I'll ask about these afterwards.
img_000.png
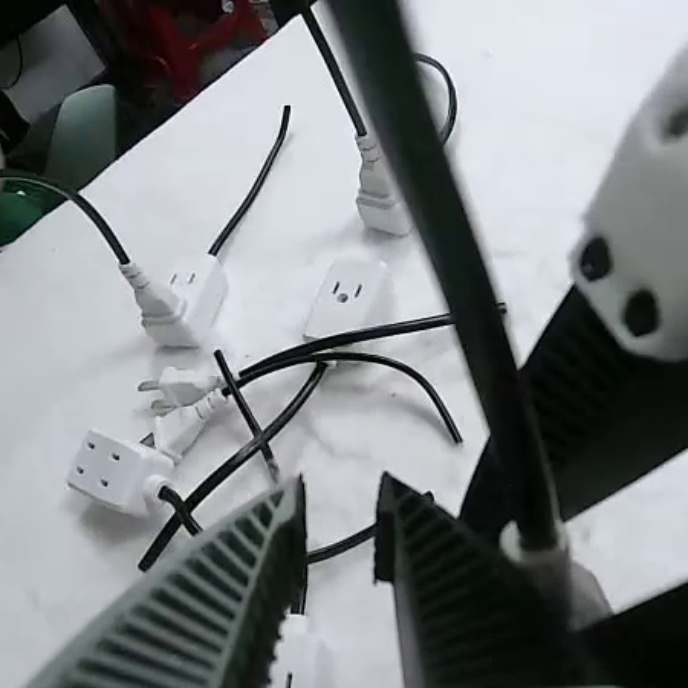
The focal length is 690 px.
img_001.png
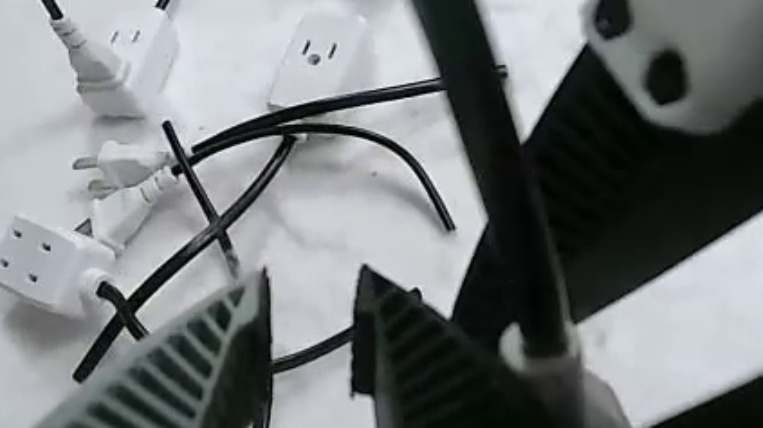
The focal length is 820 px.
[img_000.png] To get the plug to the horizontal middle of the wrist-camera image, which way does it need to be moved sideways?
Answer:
Right.
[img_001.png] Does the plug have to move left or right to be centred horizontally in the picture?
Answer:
Right.
